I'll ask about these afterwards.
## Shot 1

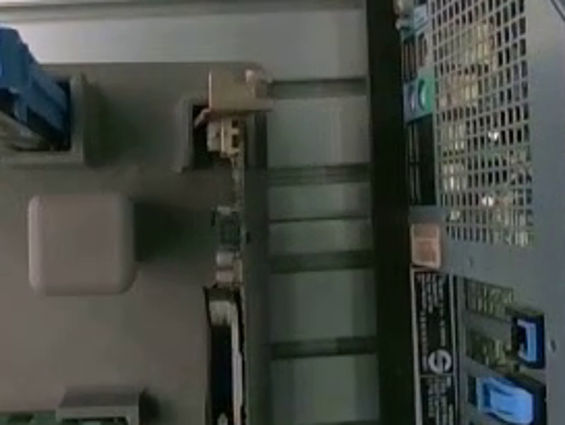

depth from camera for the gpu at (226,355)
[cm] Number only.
29.2
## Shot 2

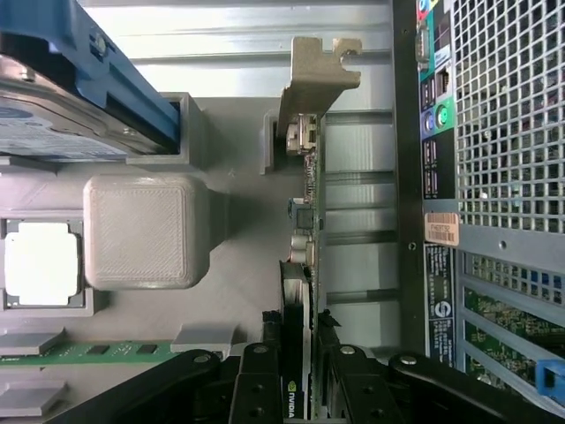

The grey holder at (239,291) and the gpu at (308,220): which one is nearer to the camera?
gpu
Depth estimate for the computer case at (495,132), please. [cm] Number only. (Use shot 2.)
14.8
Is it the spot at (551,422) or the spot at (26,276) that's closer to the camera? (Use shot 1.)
spot at (551,422)
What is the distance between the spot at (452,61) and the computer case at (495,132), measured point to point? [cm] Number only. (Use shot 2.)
5.2
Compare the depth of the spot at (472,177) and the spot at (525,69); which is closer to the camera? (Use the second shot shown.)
spot at (525,69)
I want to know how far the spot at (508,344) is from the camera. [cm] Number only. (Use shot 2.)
21.9
